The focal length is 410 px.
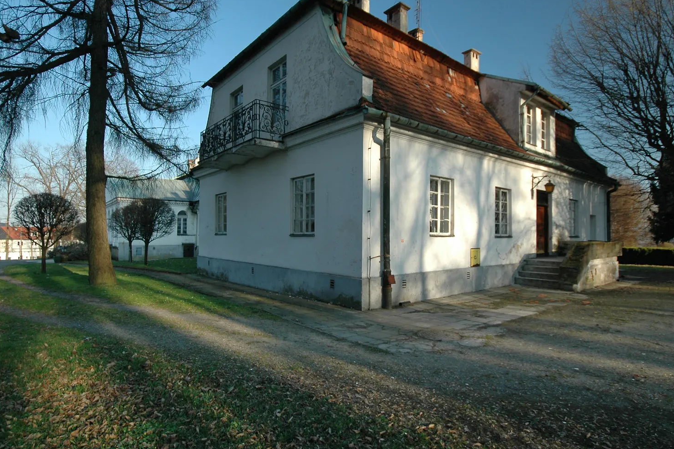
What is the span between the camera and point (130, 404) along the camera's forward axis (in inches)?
141

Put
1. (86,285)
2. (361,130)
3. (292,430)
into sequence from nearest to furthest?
(292,430)
(361,130)
(86,285)

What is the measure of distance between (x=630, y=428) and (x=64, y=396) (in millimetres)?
4950

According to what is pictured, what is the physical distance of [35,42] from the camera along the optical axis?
9.80m

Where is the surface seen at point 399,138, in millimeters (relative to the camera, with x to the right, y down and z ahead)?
(1437, -1996, 9658)

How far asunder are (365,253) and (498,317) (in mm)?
2962

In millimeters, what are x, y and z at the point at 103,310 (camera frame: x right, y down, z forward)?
(-4384, 1613, 7588)

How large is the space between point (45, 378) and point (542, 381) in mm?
5272

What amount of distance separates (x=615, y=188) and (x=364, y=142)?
53.5 ft

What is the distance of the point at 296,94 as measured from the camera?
11079 millimetres

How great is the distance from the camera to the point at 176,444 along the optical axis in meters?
3.00

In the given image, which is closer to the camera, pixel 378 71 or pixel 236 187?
pixel 378 71

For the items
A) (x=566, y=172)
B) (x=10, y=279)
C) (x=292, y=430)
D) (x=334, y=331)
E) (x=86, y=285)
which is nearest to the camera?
(x=292, y=430)

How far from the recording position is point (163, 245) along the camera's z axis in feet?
110

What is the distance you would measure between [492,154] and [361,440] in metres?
10.9

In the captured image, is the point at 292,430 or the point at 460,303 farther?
the point at 460,303

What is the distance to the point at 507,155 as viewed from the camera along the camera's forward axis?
12898 millimetres

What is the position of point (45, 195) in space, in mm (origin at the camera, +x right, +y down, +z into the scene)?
(-10901, -1089, 15018)

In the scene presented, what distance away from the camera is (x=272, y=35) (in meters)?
12.0

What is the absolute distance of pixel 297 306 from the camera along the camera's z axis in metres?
9.37

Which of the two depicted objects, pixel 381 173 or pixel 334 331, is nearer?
pixel 334 331

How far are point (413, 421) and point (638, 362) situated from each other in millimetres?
3793

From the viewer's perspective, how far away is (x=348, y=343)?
6.32 m
